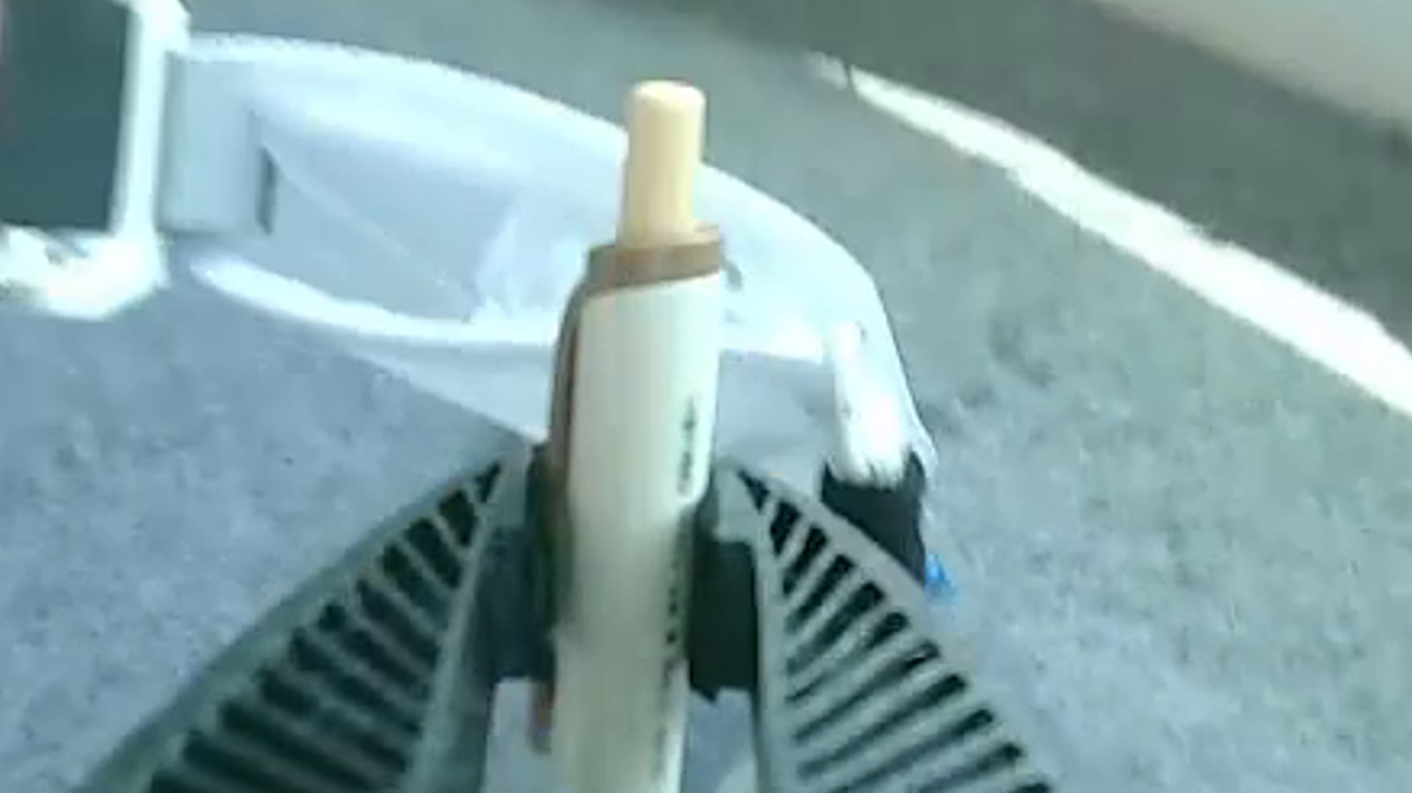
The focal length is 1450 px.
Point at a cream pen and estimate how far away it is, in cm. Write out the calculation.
Pixel: (620, 514)
Opposite edges: (558, 534), (687, 543)
Size in pixels = √((687 - 558)² + (543 - 534)²) = 129 px
Actual size ≈ 1.1 cm
Distance from the camera = focal length · actual size / size in pixels = 1450 · 1.1 / 129 = 12.4 cm
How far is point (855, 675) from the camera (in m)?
0.097
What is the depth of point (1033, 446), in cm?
40.9
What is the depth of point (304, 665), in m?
0.098
